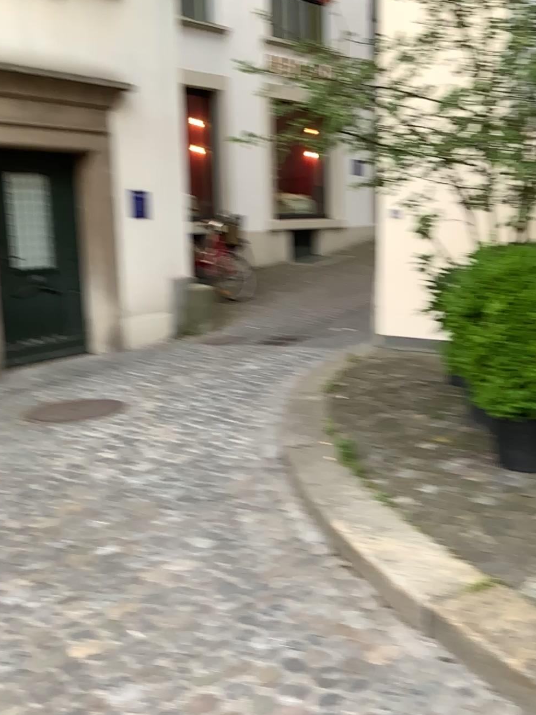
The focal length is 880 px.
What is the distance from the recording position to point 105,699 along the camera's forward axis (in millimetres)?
2610

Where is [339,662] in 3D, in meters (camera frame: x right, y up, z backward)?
(0.23, -0.98, -2.80)

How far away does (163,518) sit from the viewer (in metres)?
4.09

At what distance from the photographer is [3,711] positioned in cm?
256

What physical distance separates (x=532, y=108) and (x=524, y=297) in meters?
0.82

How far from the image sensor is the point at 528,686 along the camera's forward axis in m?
2.53

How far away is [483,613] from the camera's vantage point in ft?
9.40

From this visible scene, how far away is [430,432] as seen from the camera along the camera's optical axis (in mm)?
4840

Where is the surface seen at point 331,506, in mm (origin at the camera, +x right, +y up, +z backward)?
(293, -684, -4000)

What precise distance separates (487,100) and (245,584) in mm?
2219

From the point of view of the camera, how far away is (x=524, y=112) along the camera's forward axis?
12.0 feet

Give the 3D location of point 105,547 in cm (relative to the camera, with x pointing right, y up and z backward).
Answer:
(-69, -81, -376)

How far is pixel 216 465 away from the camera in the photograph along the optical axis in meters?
4.87

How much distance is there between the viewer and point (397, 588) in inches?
126
